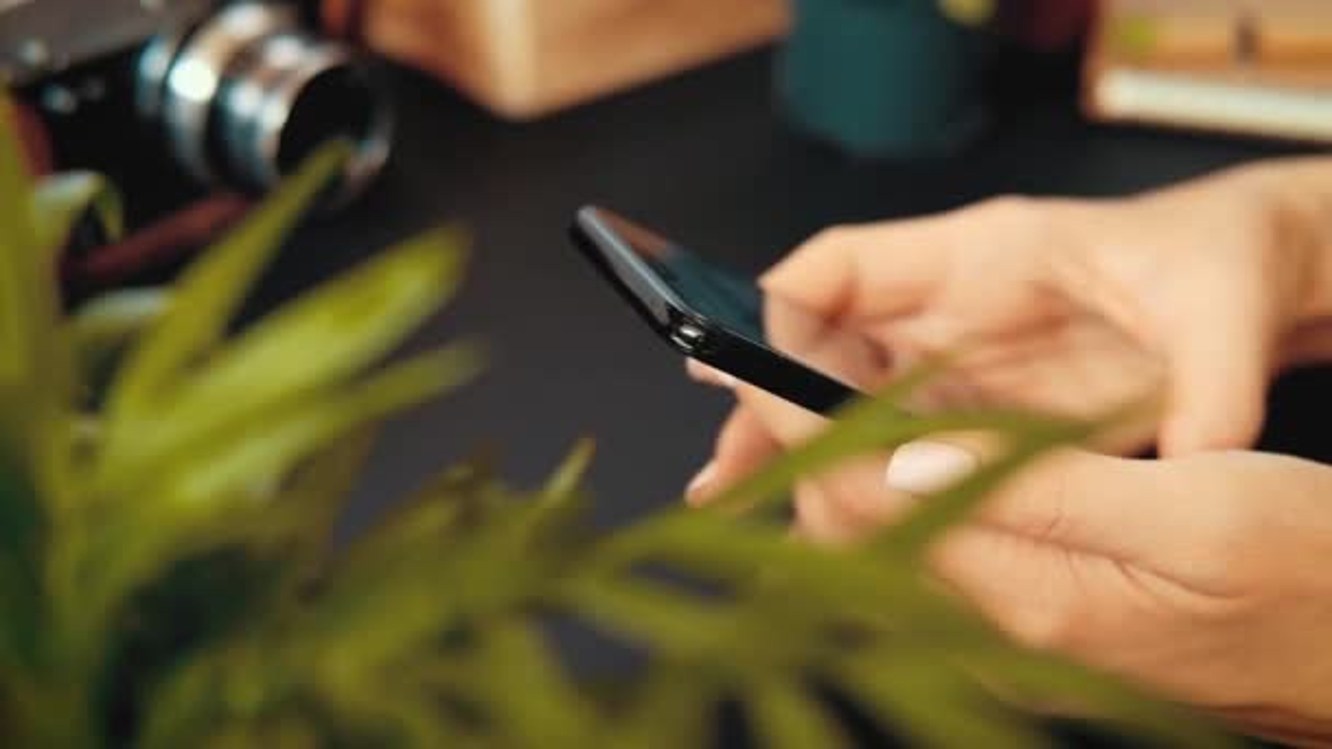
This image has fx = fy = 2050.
How much distance separates the camera from the narrow pointed leaf at pixel x=217, y=290?
=> The camera is 0.398 m from the narrow pointed leaf at pixel x=217, y=290.
For this image, determine the depth of the green plant leaf at pixel x=244, y=476.
=> Close to 0.394 m.
Guess how far the black smartphone is from the lens.
=> Around 0.649 m.
What's the distance to pixel x=542, y=292 from the camera position?
=> The camera is 0.861 m from pixel x=542, y=292.
